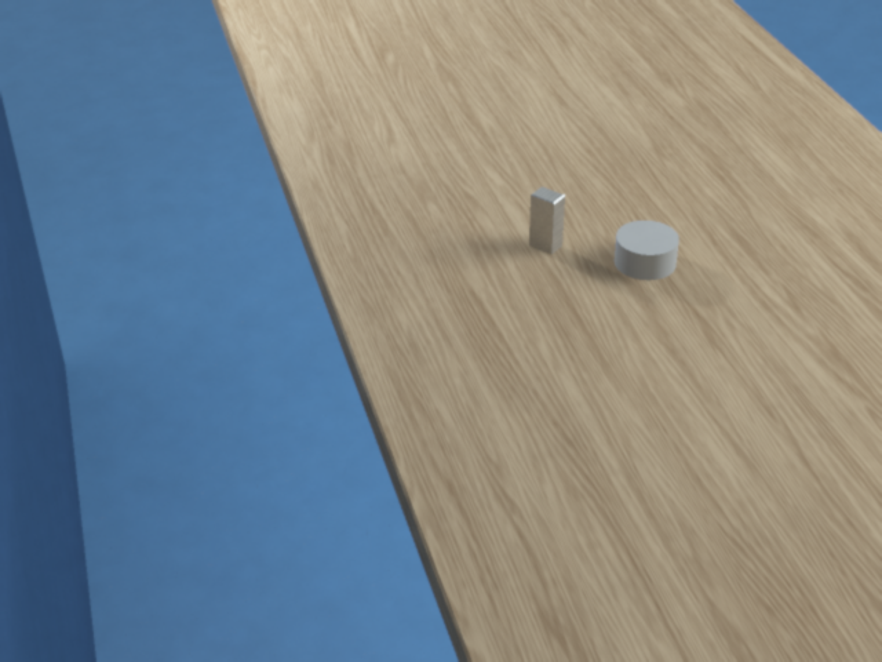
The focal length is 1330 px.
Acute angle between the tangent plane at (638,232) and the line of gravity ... 90 degrees
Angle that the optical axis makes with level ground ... 38 degrees
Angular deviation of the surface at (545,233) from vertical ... 0 degrees
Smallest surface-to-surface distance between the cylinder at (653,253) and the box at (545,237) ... 49 mm
